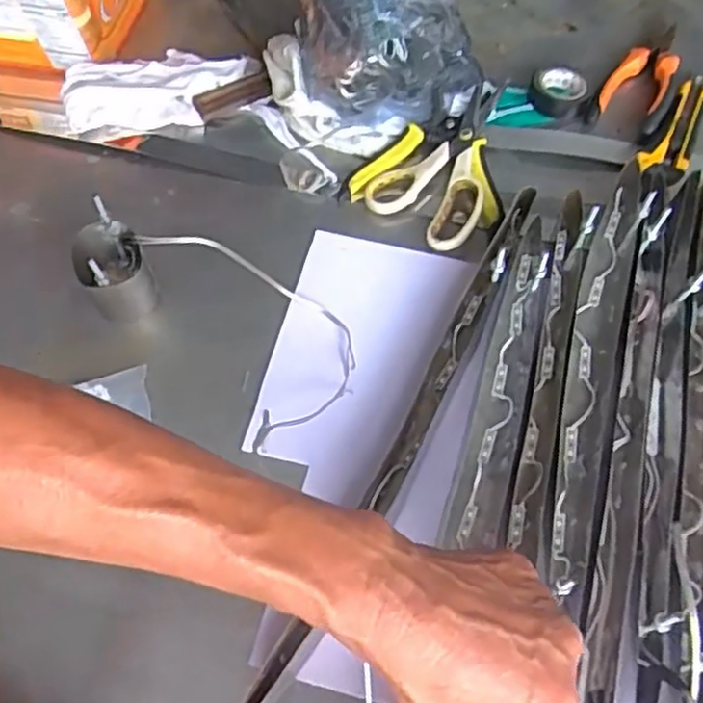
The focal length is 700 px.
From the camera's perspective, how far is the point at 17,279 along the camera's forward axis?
0.651m

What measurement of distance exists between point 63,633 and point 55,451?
272 millimetres

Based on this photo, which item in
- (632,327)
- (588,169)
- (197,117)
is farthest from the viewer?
(197,117)

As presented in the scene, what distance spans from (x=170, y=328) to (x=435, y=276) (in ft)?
0.711

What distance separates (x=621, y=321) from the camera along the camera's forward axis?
1.783 ft

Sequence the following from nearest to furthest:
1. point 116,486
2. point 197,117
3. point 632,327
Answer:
point 116,486 → point 632,327 → point 197,117

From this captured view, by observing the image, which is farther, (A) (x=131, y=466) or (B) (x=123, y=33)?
(B) (x=123, y=33)

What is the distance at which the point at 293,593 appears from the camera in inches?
10.91

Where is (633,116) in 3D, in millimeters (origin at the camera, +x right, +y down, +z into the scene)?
(257, -215, 642)

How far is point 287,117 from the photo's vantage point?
651 millimetres

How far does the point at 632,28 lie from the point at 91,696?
29.41 inches

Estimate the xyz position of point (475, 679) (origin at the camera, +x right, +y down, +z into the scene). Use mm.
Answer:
(50, 134, 286)

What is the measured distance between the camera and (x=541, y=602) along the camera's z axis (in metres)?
0.315

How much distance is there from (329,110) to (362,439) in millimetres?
294

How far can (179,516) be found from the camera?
10.69 inches

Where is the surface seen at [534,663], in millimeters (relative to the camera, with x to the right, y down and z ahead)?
(76, 129, 291)

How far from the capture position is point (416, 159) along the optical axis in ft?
2.053

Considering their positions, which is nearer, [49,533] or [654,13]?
[49,533]

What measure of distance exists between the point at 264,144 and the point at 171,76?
4.37 inches

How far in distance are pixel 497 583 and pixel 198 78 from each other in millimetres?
538

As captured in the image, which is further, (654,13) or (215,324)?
(654,13)

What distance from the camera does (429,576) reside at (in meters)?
0.299

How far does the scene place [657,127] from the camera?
610 millimetres
